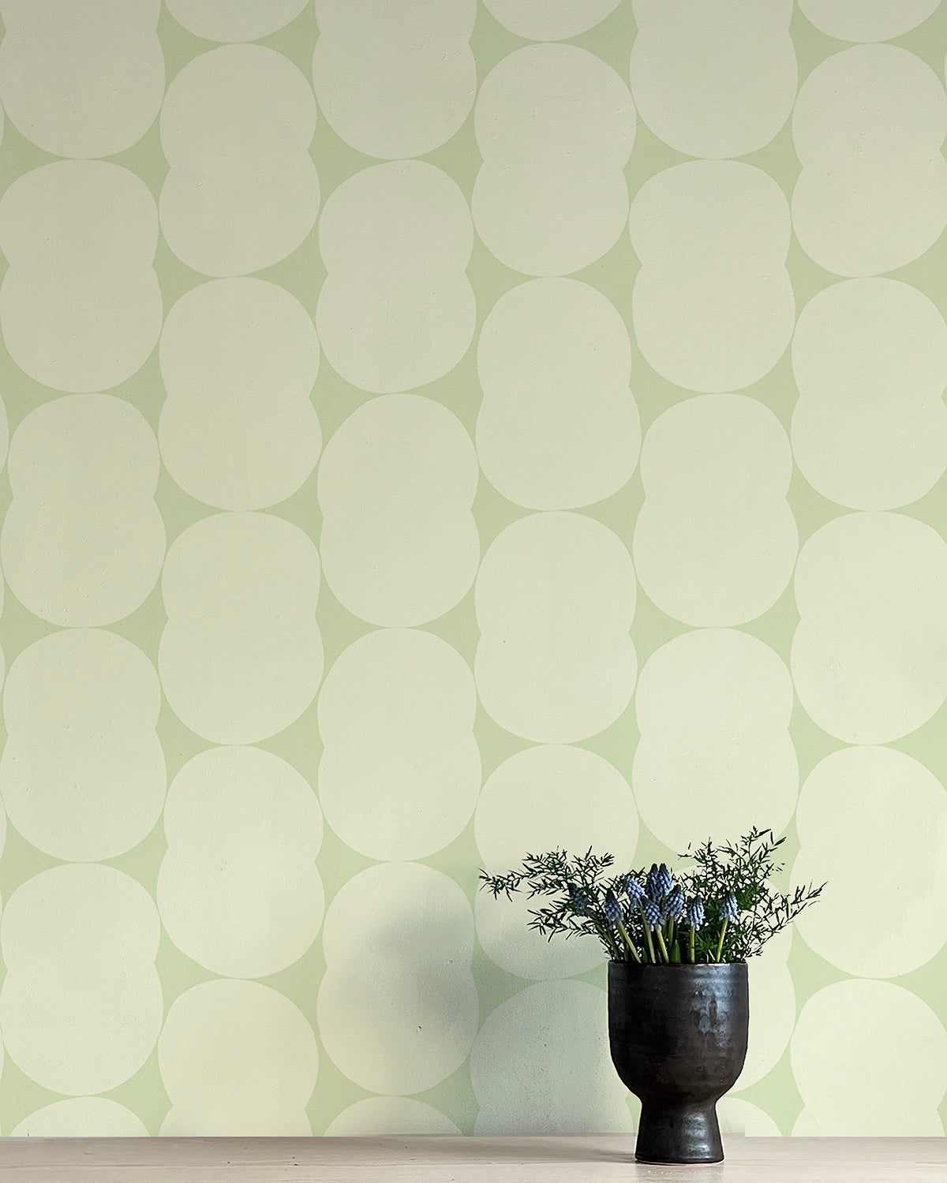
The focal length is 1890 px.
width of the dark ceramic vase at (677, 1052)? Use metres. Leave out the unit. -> 0.12
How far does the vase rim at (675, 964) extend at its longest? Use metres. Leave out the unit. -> 0.13
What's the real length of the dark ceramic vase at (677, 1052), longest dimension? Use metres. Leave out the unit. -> 0.18
